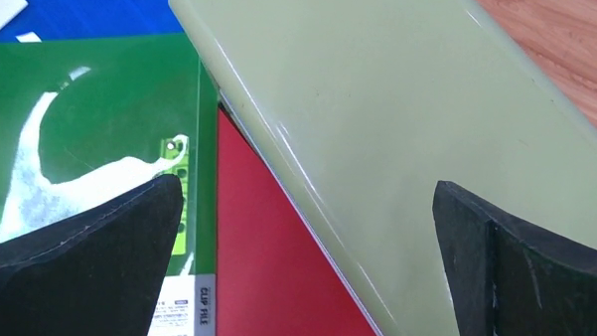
(1) For a robot that picked up the green folder seen at x=386, y=93, which way would it carry it to reach the red folder seen at x=293, y=331, left or right in the frame?
Solution: Left
(2) Depth check: is the green folder seen at x=386, y=93 closer to or farther from the camera than the red folder seen at x=293, y=331 is? Answer closer or farther.
Solution: Closer
(3) Going by the picture alone, is the red folder seen at x=293, y=331 up or down from the green folder seen at x=386, y=93? One word.
Solution: Down
